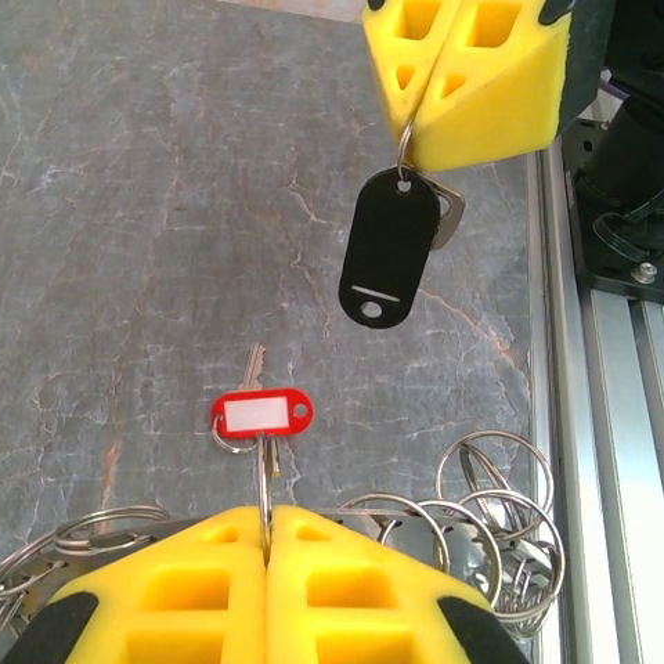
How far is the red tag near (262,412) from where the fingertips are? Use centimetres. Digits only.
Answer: 16.2
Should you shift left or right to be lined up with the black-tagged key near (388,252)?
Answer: right
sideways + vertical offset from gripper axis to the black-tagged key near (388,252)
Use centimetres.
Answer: 3.3 to the right / 2.8 up
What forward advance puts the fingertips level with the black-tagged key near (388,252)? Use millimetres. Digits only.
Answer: 73
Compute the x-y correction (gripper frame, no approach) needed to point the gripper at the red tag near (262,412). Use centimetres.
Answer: 0.2 to the left / 7.3 down
